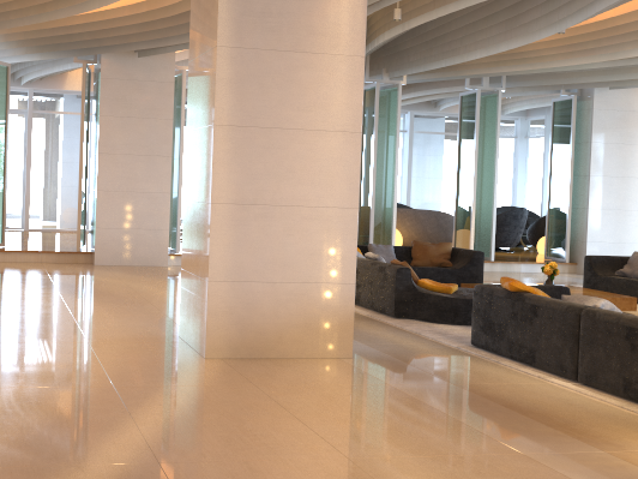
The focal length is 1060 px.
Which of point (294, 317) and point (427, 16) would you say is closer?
point (294, 317)

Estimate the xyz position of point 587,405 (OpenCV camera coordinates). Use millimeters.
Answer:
(1813, 1122, 7349)

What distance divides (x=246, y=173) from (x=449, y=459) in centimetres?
357

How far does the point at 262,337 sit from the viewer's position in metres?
8.65

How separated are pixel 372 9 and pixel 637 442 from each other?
7.49 meters

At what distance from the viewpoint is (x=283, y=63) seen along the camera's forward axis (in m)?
8.58

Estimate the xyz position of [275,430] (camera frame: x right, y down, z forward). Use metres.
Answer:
(-0.25, 1.09, 6.11)

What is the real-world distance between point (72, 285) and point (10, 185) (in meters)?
11.3

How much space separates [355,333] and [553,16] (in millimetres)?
5299

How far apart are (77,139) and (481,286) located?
17.1 metres

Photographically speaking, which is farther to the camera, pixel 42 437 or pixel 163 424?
pixel 163 424

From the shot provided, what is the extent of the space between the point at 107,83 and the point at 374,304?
24.6 ft

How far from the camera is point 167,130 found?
58.7 feet

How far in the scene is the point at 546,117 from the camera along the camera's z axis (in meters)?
26.9

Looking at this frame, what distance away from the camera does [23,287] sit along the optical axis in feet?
44.2

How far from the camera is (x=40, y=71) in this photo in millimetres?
21293

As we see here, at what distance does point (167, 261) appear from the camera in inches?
709

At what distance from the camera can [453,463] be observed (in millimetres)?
5554

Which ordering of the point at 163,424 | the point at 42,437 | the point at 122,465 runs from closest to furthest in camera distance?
the point at 122,465
the point at 42,437
the point at 163,424

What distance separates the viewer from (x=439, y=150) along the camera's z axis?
27716mm

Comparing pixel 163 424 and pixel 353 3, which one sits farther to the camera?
pixel 353 3

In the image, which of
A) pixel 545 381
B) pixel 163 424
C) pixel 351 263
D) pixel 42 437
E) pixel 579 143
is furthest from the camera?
pixel 579 143

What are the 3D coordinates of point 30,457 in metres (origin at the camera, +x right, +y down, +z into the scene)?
(-1.43, 1.08, 5.23)
